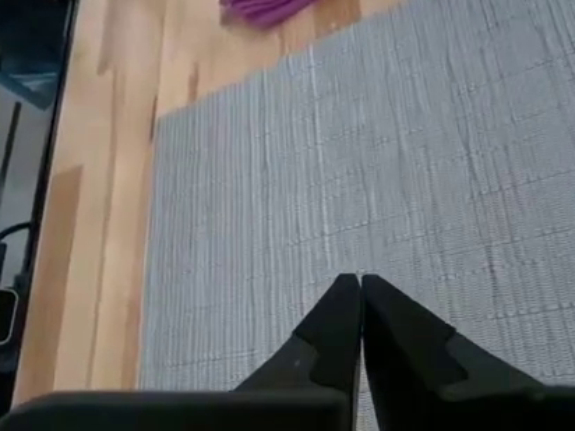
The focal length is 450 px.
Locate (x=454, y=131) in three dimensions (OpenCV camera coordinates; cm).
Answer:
(8.2, -4.1, 21.6)

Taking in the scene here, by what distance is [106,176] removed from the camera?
1.231 feet

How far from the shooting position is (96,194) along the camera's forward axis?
377mm

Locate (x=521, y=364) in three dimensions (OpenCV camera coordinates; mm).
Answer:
(92, 59, 171)

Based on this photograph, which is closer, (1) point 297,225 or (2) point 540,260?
(2) point 540,260

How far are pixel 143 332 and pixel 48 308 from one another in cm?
11.8

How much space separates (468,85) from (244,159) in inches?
5.51

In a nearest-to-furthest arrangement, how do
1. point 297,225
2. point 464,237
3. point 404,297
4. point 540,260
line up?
point 404,297 → point 540,260 → point 464,237 → point 297,225

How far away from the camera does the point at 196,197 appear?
308mm

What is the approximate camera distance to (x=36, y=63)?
3.804 feet

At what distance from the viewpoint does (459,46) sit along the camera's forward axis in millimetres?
228

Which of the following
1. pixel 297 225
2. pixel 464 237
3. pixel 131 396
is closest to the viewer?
pixel 131 396

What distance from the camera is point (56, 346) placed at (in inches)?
13.66

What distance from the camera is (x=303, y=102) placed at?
278mm

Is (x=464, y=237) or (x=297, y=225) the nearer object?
(x=464, y=237)

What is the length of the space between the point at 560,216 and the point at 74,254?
0.340m

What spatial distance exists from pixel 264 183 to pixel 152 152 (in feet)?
0.387

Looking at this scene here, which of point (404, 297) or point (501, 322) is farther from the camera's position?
point (501, 322)

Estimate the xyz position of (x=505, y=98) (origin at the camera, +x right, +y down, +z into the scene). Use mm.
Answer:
(103, -55, 206)

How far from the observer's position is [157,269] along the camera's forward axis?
30.8 cm

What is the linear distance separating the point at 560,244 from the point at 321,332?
5.78 inches

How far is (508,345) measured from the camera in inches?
6.92

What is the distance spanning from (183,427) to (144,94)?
0.379m
